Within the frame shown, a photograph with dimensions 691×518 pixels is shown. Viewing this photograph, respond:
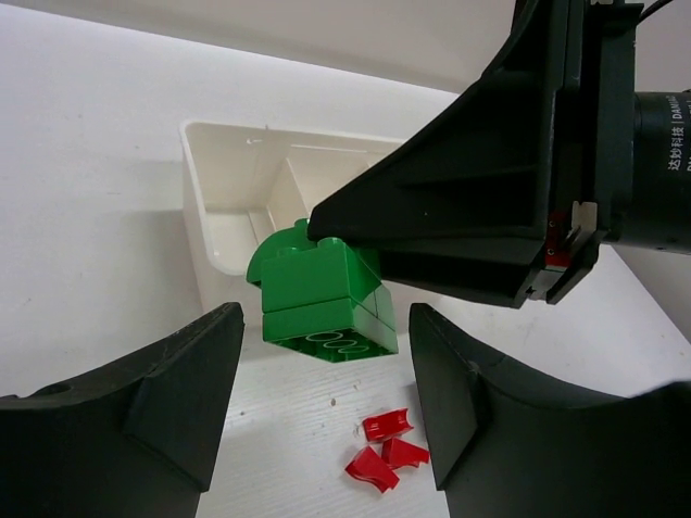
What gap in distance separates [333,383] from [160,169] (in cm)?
25.1

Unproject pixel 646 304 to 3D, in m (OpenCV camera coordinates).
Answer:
(0.438, 0.066, 0.608)

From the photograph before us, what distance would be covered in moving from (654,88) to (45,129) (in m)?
0.81

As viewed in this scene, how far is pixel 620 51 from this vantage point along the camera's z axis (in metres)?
0.14

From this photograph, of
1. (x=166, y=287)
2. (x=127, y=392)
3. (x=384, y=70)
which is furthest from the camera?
(x=384, y=70)

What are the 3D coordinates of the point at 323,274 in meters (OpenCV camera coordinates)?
(-0.007, 0.005, 0.138)

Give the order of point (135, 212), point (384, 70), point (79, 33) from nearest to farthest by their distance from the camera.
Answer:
point (135, 212)
point (79, 33)
point (384, 70)

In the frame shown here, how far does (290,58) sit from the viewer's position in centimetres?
64.6

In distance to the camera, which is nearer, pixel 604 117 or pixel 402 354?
pixel 604 117

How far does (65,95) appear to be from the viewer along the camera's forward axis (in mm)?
406

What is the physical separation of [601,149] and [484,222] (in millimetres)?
40

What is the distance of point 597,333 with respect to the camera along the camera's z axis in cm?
51.4

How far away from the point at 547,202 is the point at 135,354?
0.378 feet

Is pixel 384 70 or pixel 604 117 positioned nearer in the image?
pixel 604 117

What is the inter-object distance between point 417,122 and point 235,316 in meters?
0.59

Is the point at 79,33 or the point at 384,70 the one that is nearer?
the point at 79,33

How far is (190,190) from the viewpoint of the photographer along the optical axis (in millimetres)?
293

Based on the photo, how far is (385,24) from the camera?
65.5 cm

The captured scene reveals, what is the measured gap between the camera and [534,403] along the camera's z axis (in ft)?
0.20

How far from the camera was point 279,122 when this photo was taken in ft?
1.69

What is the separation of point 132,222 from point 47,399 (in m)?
0.32

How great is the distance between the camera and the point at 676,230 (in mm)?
144

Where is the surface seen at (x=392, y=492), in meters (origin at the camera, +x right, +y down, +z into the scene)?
(0.034, 0.168, 0.300)
